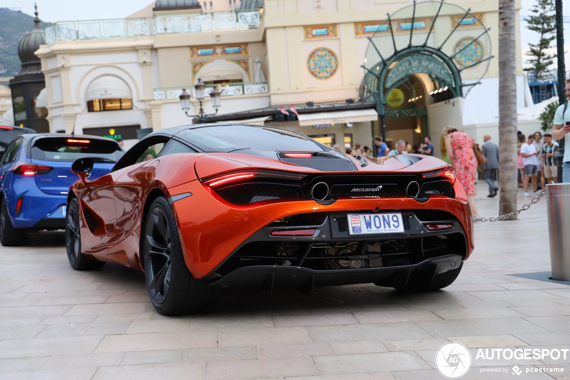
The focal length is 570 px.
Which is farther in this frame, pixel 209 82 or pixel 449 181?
pixel 209 82

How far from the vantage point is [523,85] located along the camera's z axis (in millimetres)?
27344

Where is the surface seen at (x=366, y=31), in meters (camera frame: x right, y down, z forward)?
(4.00, -7.76, 28.14)

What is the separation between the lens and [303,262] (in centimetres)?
335

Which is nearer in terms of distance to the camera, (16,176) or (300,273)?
(300,273)

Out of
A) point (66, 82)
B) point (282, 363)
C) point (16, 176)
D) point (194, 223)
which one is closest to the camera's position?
point (282, 363)

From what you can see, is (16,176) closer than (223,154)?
No

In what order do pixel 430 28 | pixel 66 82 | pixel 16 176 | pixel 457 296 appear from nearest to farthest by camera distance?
1. pixel 457 296
2. pixel 16 176
3. pixel 430 28
4. pixel 66 82

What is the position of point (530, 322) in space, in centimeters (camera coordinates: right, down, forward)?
(143, 77, 335)

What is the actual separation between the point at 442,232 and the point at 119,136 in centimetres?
2916

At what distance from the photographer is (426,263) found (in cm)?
359

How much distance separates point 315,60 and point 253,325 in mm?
25747

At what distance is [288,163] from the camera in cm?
334

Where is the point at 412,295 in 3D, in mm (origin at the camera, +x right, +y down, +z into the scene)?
(935, 774, 4223)

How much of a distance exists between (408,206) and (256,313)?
1196 mm

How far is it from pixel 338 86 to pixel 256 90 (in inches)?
161

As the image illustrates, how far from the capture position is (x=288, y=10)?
27.5 m

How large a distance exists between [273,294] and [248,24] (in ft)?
93.1

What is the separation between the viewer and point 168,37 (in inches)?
1195

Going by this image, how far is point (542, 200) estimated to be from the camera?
15.0 metres

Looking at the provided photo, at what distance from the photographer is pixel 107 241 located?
4770mm

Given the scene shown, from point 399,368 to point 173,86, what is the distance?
2938 cm

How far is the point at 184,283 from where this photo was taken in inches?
136
